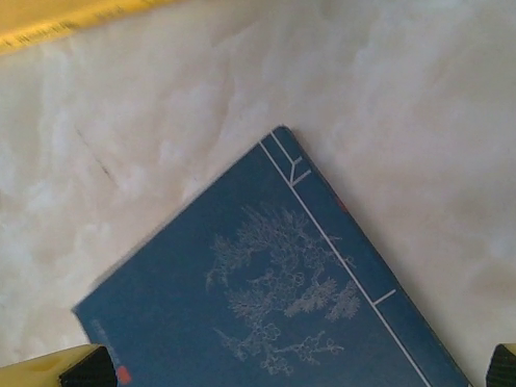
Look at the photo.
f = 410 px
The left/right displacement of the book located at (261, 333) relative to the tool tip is 1.4 cm to the left.
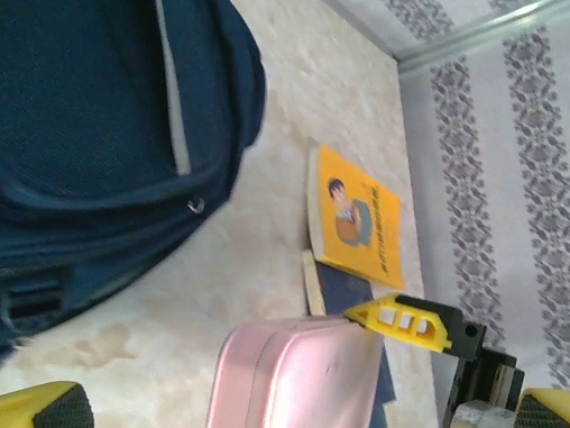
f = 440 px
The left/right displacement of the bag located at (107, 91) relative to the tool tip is 9.9 cm to the left.
